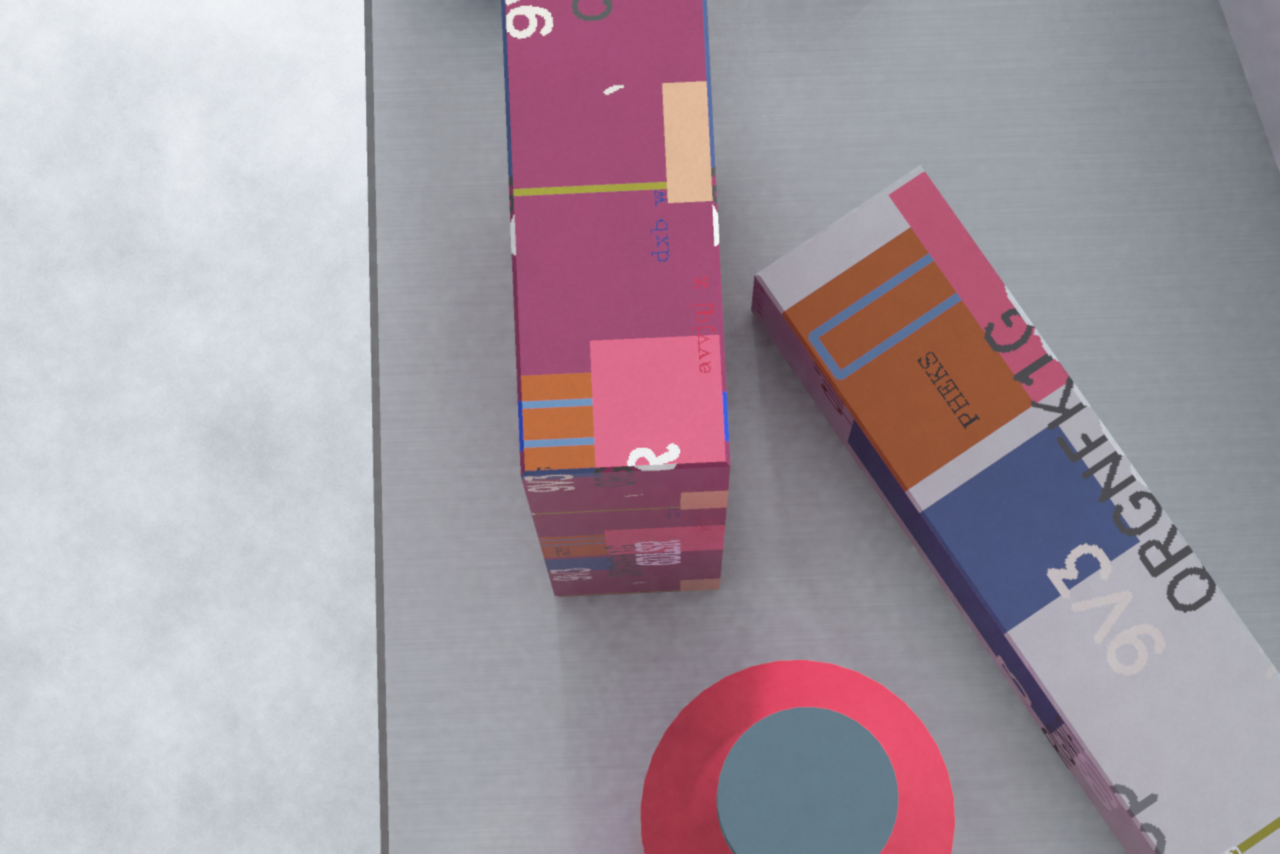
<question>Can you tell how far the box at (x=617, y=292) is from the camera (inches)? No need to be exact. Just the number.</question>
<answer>25</answer>
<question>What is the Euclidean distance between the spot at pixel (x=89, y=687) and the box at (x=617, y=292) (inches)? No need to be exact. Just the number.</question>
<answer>38</answer>
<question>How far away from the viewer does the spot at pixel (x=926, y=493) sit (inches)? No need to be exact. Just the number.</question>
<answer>30</answer>
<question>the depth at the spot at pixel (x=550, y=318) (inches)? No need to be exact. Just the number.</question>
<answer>25</answer>
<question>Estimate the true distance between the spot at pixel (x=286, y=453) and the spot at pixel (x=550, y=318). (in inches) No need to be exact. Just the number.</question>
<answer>37</answer>
